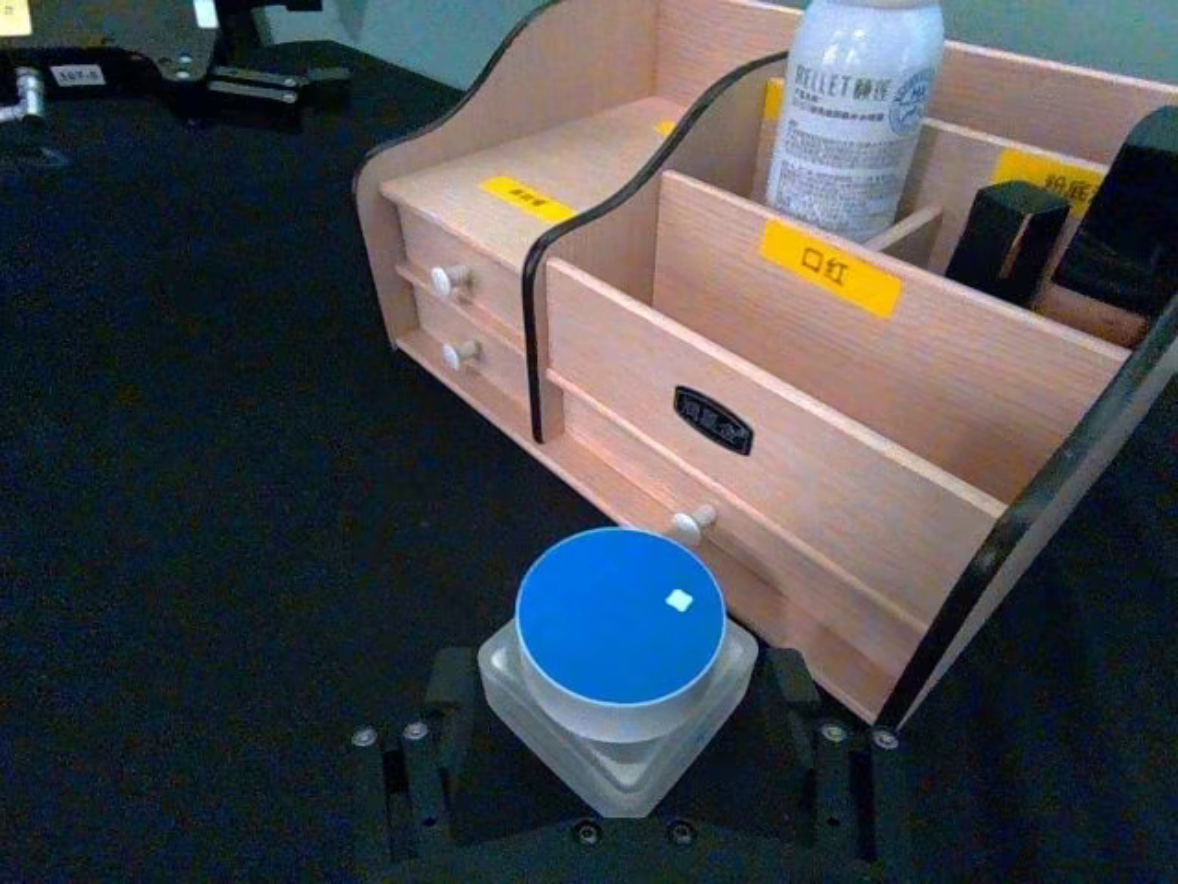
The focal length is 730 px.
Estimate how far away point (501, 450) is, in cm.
31.0
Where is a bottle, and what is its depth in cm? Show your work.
Position in the image: (866, 56)
Opposite edges: (786, 88), (918, 127)
Size in pixels = sqrt((918 - 786)**2 + (127 - 88)**2) = 138 px
True size ~ 4.2 cm
Distance = focal length * true size / size in pixels = 730 * 4.2 / 138 = 22.2 cm
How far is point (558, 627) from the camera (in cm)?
18.2
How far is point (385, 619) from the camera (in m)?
0.25
